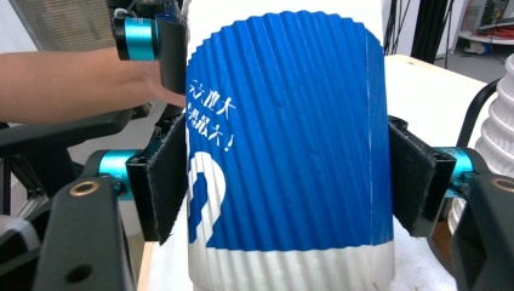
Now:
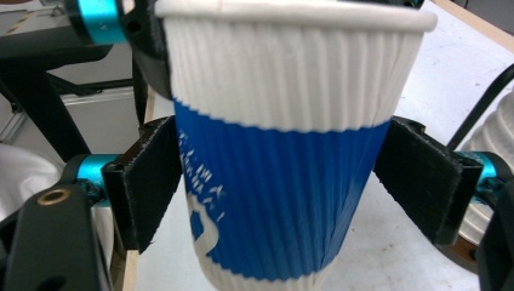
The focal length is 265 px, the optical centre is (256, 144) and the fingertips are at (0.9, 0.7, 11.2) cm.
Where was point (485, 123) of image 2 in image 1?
[476, 145]
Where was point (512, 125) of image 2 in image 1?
[497, 141]
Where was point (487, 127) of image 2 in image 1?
[479, 148]
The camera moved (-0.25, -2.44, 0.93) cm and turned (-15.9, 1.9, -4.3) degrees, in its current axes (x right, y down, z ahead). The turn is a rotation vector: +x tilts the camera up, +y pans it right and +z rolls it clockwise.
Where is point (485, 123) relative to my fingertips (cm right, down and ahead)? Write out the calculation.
In image 1: (476, 145)
Lens distortion: small
With the camera's turn undone = (476, 145) rotated by (15.9, -1.9, 4.3) degrees = (470, 87)
Shift in y = 87 - 123 = -36 px
Pixels from centre = 87 - 144 = -57 px
Depth = (focal length × move down - pixels from centre × move ahead) / shift = (265 × (-2.44) - (-57) × 0.93) / (-36) = (-646.6 - (-53.01)) / (-36) = -593.59 / (-36) = 16.5 cm
Right of the camera ≈ 14.4 cm
Down from the camera ≈ -1.4 cm
Offset = (right, down, depth) - fingertips = (14.4, -1.4, 16.5) - (0.9, 0.7, 11.2) = (13.5, -2.1, 5.3) cm
Between the fingers? no
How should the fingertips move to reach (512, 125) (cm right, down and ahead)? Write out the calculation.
In image 1: (497, 141)
Lens distortion: small
With the camera's turn undone = (497, 141) rotated by (15.9, -1.9, 4.3) degrees = (491, 85)
Shift in y = 85 - 125 = -40 px
Pixels from centre = 85 - 144 = -59 px
Depth = (focal length × move down - pixels from centre × move ahead) / shift = (265 × (-2.44) - (-59) × 0.93) / (-40) = (-646.6 - (-54.87)) / (-40) = -591.73 / (-40) = 14.8 cm
Right of the camera = (x - centre x) × depth / focal length = (512 - 256) × 14.8 / 265 = 14.3 cm
Down from the camera = (y - centre y) × depth / focal length = (125 - 144) × 14.8 / 265 = -1.1 cm
Offset = (right, down, depth) - fingertips = (14.3, -1.1, 14.8) - (0.9, 0.7, 11.2) = (13.4, -1.8, 3.6) cm
Between the fingers? no
